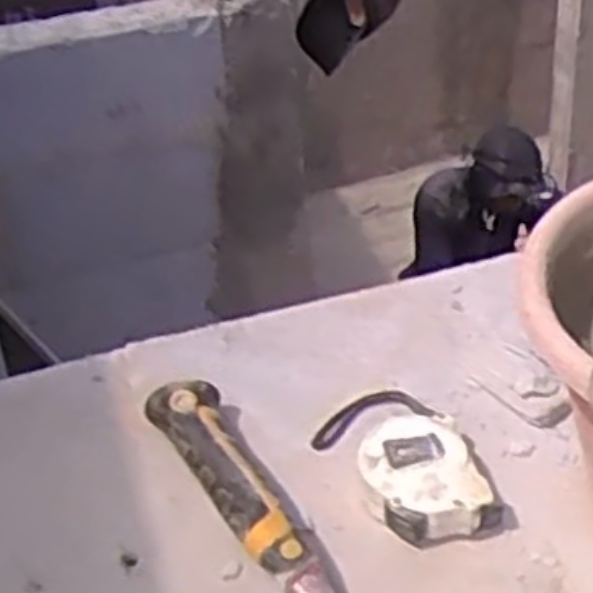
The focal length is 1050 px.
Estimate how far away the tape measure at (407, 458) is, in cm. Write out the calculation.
Opposite edges: (353, 398), (474, 535)
Real size ≈ 10.8 cm
Size in the image = √((474 - 353)² + (535 - 398)²) = 183 px
Depth = focal length × real size / size in the image = 1050 × 10.8 / 183 = 62.0 cm
